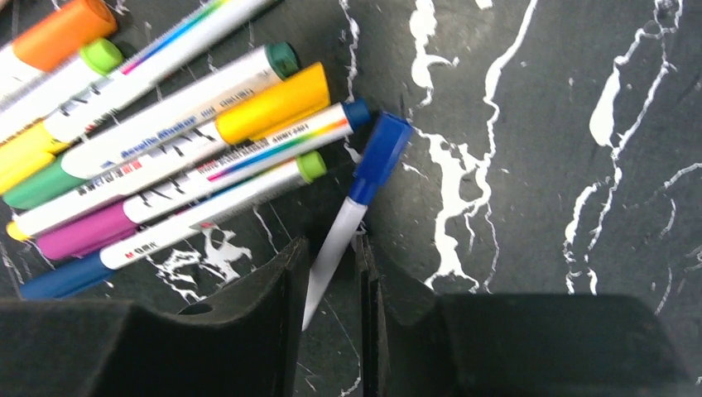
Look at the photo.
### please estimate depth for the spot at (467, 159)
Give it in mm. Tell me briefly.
The spot at (467, 159) sits 137 mm from the camera.

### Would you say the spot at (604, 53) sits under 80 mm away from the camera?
No.

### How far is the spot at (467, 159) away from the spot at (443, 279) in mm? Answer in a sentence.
The segment joining the spot at (467, 159) and the spot at (443, 279) has a length of 55 mm.

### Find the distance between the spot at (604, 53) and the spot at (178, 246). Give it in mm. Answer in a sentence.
The estimated distance from the spot at (178, 246) to the spot at (604, 53) is 178 mm.

